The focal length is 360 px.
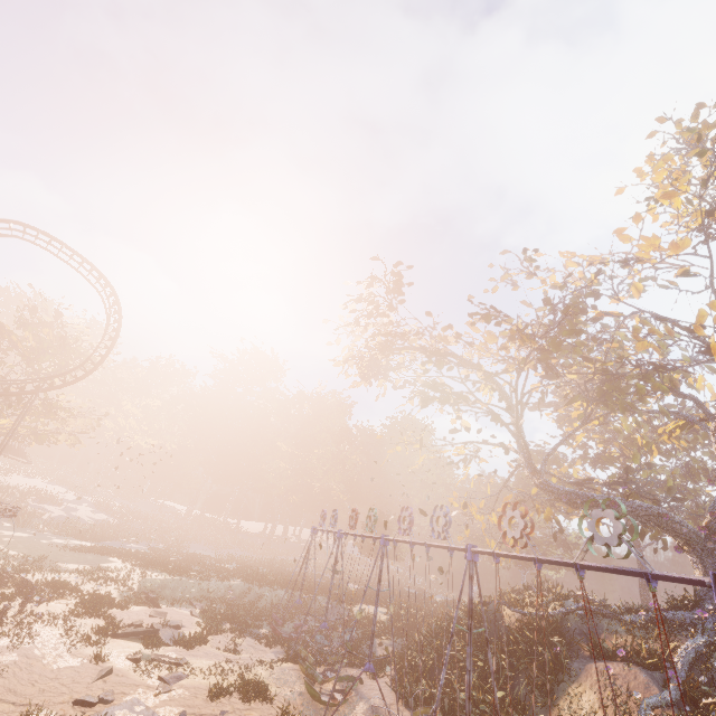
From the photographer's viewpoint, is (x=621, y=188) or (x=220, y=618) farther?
(x=621, y=188)

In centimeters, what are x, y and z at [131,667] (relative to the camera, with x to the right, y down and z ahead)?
(-878, 1199, 1388)

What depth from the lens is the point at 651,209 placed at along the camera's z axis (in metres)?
27.4

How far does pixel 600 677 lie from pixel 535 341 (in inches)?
542

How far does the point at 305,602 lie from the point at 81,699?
21907 millimetres

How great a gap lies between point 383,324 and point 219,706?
71.5 ft

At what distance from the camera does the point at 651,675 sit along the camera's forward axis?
13.2 m

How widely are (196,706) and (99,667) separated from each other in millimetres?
4479

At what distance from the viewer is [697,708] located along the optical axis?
12211 millimetres

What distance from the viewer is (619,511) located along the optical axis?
757 inches

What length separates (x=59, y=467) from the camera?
75.5 m

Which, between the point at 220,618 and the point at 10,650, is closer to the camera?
the point at 10,650

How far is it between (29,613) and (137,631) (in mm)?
4891

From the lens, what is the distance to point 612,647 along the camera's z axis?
14.5 metres

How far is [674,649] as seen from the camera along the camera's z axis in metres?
13.6

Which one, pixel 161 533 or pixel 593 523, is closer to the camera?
pixel 593 523

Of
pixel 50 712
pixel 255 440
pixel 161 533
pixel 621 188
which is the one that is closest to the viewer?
pixel 50 712

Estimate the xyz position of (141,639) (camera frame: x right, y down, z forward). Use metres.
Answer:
(-10.03, 13.04, 16.59)

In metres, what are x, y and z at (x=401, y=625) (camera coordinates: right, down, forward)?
(3.22, 20.01, 26.73)

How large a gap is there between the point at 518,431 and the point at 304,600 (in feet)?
73.3

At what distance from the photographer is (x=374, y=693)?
53.0 feet

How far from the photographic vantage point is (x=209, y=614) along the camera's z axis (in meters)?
22.4

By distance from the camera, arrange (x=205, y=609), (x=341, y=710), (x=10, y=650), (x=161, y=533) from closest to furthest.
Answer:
(x=10, y=650), (x=341, y=710), (x=205, y=609), (x=161, y=533)
